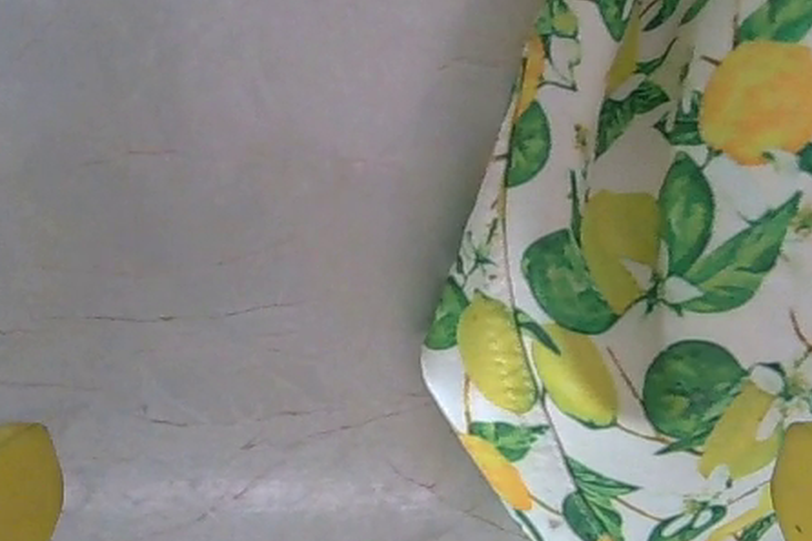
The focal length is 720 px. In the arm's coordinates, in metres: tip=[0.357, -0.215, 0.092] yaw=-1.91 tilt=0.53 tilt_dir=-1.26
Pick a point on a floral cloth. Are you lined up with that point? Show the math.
Floral cloth: pixel (734, 234)
Where the gripper would land: (275, 311)
Gap right in the picture ≈ 0.071 m
Gap up in the picture ≈ 0.021 m
Picture right, in the arm's axes = (cos(yaw), sin(yaw)) = (cos(-1.91), sin(-1.91)) = (-0.333, -0.943)
Picture up, in the arm's axes = (-sin(yaw), cos(yaw)) = (0.943, -0.333)
Move = gap right × picture right + gap up × picture up = 0.071 × (-0.333, -0.943) + 0.021 × (0.943, -0.333) = (-0.004, -0.074) m
Goal = tip + move = (0.357, -0.215) + (-0.004, -0.074) = (0.353, -0.289) m
Length of the move = √((-0.004)² + (-0.074)²) = 0.074 m
Lined up (within 0.02 m)? 0.074 ≥ 0.02, so no
